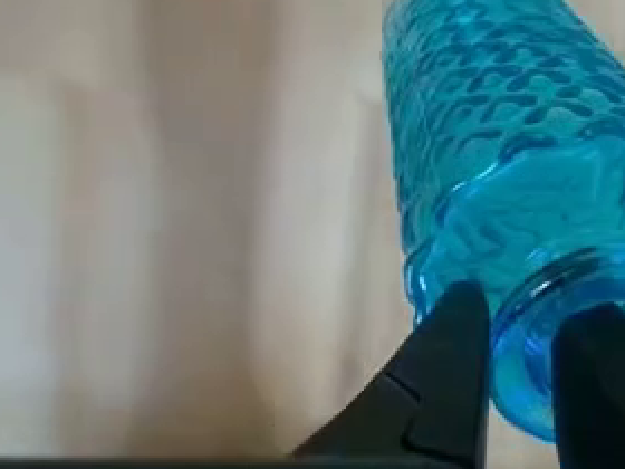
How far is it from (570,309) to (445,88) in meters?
0.051

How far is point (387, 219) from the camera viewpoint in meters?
0.267

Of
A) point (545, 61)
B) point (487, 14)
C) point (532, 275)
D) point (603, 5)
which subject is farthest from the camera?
point (603, 5)

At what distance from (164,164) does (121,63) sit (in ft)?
0.118

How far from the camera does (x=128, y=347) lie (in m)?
0.291

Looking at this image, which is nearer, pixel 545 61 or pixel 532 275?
pixel 532 275

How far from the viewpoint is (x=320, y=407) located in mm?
300

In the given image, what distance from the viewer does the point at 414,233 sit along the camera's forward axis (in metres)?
0.111

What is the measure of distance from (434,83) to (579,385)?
0.232 ft

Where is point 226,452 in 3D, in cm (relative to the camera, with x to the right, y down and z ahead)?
(-3.2, 8.7, 30.9)

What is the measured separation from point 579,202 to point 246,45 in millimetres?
168

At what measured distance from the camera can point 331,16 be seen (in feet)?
0.785

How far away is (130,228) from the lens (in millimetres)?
272

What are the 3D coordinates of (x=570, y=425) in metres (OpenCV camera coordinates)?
(0.031, 0.023, 0.085)

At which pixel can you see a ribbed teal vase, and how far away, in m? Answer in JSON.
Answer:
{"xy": [534, 204], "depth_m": 0.098}

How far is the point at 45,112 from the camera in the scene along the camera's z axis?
256 mm

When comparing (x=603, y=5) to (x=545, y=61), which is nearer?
(x=545, y=61)

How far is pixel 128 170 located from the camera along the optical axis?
26.3 cm
